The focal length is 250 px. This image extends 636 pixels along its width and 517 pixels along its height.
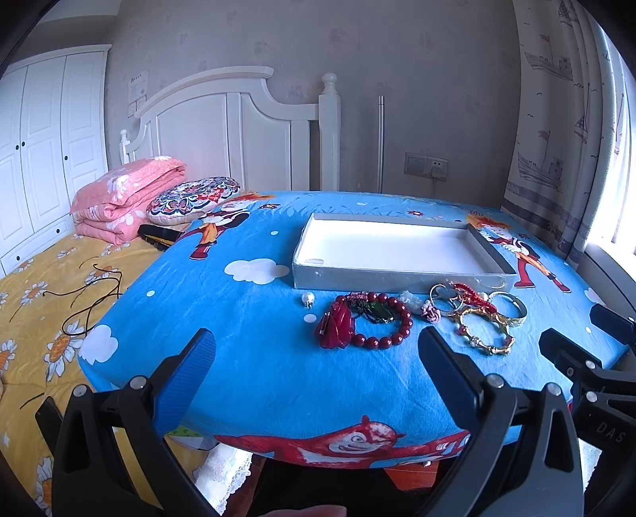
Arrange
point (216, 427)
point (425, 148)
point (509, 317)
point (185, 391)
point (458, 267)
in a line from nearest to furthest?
point (185, 391) < point (216, 427) < point (509, 317) < point (458, 267) < point (425, 148)

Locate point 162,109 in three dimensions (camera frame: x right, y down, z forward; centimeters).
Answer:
(-88.4, -86.6, 99.1)

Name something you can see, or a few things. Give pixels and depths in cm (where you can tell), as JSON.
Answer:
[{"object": "shallow grey tray", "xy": [396, 275], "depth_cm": 25.8}, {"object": "red bead bracelet", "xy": [384, 340]}, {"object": "red carved pendant", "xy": [335, 324], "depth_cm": 19.9}, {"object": "yellow sheet", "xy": [39, 302]}, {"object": "gold bamboo bangle", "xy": [482, 330]}, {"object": "small pearl", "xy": [307, 298], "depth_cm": 25.6}]

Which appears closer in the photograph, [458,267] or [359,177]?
[458,267]

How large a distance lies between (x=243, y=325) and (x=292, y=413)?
0.107 meters

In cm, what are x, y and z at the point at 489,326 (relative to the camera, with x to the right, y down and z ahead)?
(19.0, 7.1, 21.5)

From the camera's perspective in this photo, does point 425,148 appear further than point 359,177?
No

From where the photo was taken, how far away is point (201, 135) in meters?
1.013

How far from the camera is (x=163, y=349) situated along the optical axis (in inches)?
7.70

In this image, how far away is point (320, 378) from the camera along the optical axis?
0.182 metres

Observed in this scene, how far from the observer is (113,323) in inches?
8.46

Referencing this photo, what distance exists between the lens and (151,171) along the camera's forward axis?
914mm

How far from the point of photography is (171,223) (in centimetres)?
69.3

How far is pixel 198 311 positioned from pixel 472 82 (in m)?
1.110

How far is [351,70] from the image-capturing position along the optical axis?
2.439ft

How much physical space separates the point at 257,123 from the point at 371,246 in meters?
0.865

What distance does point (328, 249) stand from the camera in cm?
36.0

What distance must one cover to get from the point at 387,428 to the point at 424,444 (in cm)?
3.2
